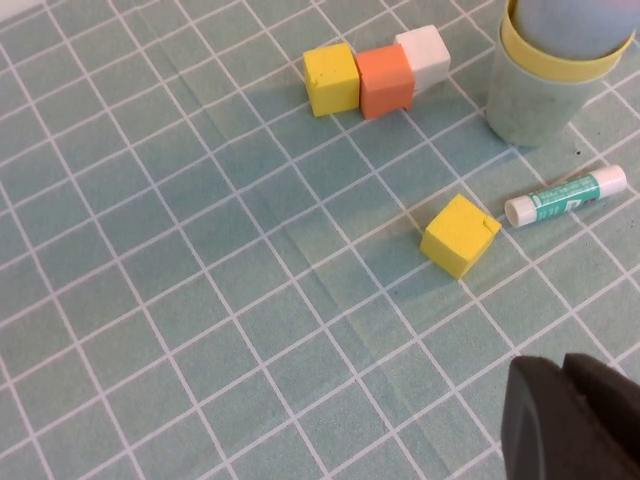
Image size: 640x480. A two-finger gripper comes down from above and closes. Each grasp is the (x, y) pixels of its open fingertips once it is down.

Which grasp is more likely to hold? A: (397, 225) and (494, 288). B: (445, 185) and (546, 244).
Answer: A

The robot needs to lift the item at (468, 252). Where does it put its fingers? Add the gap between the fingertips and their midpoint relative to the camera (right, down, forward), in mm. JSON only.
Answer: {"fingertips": [[422, 217], [490, 270]], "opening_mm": 58, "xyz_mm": [91, -3, 413]}

